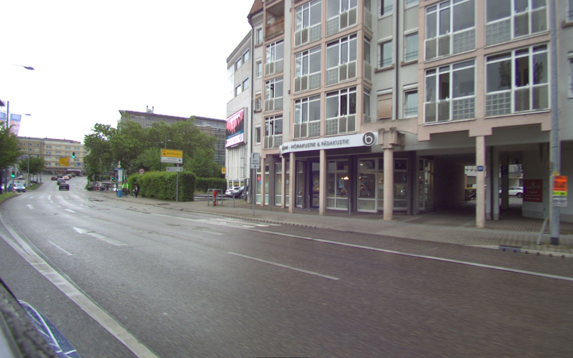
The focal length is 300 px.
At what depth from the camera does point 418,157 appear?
663 inches

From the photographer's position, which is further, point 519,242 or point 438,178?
point 438,178

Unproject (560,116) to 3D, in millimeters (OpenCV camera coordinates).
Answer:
(9642, -2076, 10303)

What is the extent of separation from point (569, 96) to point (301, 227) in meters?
11.3

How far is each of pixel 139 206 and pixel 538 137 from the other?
93.7 ft

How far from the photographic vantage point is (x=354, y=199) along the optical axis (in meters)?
19.1

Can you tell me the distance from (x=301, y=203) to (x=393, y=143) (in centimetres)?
912

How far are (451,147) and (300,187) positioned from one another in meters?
11.0

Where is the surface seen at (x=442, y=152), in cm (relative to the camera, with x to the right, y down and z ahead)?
(855, -135, 1586)

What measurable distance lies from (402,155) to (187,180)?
18.8 meters

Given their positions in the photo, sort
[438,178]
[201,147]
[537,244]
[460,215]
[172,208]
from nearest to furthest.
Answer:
[537,244] < [460,215] < [438,178] < [172,208] < [201,147]

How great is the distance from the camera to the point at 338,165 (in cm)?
2040

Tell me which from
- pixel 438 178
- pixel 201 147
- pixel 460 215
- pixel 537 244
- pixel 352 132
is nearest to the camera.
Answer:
pixel 537 244

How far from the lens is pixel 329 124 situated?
1676cm

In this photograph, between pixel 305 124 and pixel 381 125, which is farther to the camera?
pixel 305 124

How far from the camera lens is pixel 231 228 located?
1240cm

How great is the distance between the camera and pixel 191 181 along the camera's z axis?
90.7 ft

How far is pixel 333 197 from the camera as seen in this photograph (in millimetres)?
22245

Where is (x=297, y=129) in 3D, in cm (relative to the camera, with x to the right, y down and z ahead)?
(91, -283, 1795)

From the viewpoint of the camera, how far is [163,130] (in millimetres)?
69458

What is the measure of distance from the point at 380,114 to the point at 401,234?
23.5ft

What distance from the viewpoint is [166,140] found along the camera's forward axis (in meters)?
68.1
